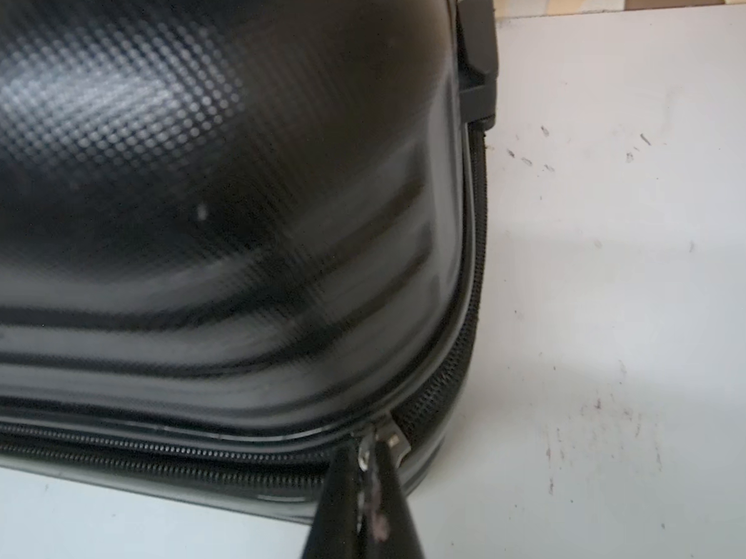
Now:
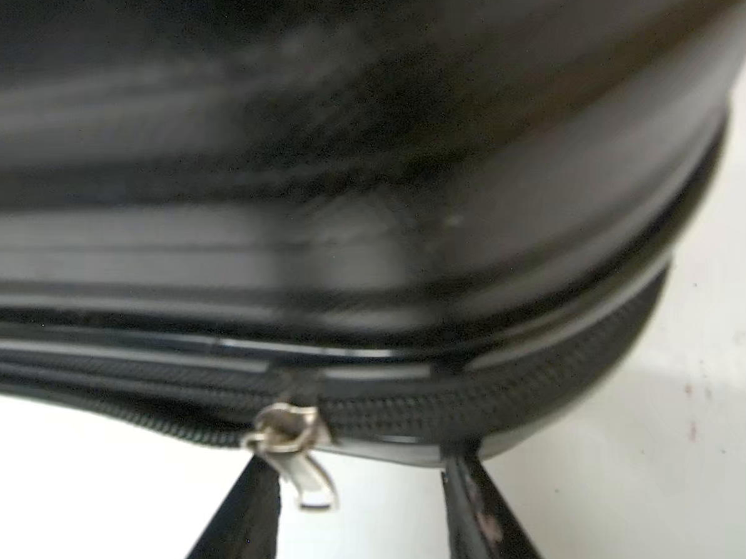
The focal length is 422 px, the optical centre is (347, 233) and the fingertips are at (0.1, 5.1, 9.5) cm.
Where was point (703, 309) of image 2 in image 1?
[559, 388]
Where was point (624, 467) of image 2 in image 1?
[503, 519]
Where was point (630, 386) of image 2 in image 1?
[509, 453]
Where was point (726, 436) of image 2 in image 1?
[573, 488]
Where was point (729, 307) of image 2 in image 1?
[577, 385]
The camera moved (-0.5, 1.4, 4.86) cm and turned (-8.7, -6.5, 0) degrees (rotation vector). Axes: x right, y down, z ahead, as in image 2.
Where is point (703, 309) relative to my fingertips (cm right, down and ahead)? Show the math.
Match in image 1: (559, 388)
Lens distortion: small
Corrected for the turn = (559, 388) rotated by (8.7, 6.5, 0) degrees = (612, 326)
Disparity in x = 612 - 703 = -91 px
Pixels from centre = 612 - 347 = 265 px
Depth = (focal length * move right - pixels from centre * move ahead) / disparity = (422 * (-0.5) - 265 * 4.86) / (-91) = (-211 - 1287.9) / (-91) = -1498.9 / (-91) = 16.5 cm
Right of the camera ~ 13.9 cm
Down from the camera ~ 2.8 cm
Offset = (right, down, depth) - fingertips = (13.9, 2.8, 16.5) - (0.1, 5.1, 9.5) = (13.8, -2.3, 7.0) cm
Between the fingers? no
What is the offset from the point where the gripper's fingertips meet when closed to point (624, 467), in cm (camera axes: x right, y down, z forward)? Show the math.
Match in image 1: (503, 519)
Lens distortion: small
Corrected for the turn = (503, 519) rotated by (8.7, 6.5, 0) degrees = (544, 444)
Disparity in x = 544 - 624 = -80 px
Pixels from centre = 544 - 347 = 197 px
Depth = (focal length * move right - pixels from centre * move ahead) / disparity = (422 * (-0.5) - 197 * 4.86) / (-80) = (-211 - 957.42) / (-80) = -1168.42 / (-80) = 14.6 cm
Right of the camera ~ 9.6 cm
Down from the camera ~ 7.6 cm
Offset = (right, down, depth) - fingertips = (9.6, 7.6, 14.6) - (0.1, 5.1, 9.5) = (9.5, 2.5, 5.1) cm
Between the fingers? no
